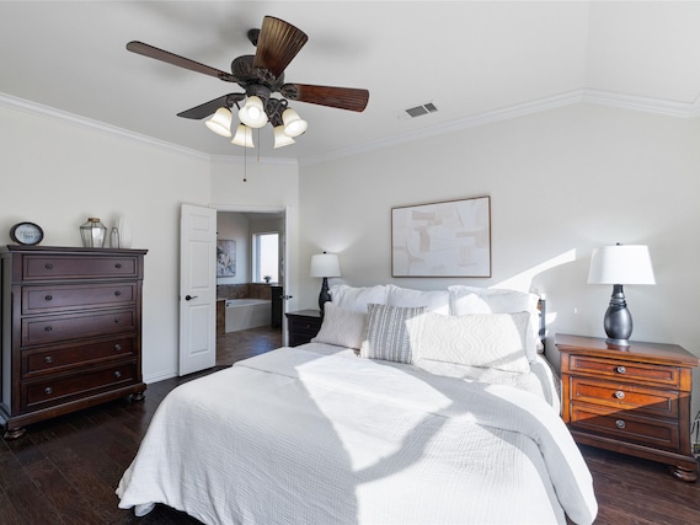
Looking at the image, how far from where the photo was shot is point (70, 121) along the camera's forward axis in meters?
3.24

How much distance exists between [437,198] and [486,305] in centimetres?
127

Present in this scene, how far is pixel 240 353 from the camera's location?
5.19 metres

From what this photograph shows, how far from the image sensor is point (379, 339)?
99.7 inches

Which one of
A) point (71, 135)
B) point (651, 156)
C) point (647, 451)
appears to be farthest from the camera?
point (71, 135)

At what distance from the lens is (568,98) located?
2864 millimetres

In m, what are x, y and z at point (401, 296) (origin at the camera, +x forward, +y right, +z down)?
(3.09, 0.45, 0.30)

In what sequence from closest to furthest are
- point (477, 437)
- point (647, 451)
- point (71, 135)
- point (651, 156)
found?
point (477, 437), point (647, 451), point (651, 156), point (71, 135)

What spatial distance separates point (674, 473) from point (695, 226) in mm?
1625

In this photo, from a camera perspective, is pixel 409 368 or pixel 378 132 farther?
pixel 378 132

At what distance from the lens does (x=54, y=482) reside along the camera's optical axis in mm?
2098

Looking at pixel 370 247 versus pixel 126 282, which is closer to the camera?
pixel 126 282

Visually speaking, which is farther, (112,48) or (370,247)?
(370,247)

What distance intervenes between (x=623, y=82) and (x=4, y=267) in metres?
4.91

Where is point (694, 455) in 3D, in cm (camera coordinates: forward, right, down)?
(235, 227, 128)

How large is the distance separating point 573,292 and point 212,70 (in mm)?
2987

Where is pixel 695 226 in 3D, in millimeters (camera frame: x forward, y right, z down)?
(2481, 2406, -248)

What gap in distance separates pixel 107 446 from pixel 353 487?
2308mm

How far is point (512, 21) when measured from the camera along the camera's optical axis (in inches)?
78.8

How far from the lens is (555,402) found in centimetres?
217

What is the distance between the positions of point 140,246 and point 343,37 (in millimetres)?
3029

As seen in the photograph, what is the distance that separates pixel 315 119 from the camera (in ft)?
11.0

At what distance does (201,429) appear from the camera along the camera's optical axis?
1.64 metres
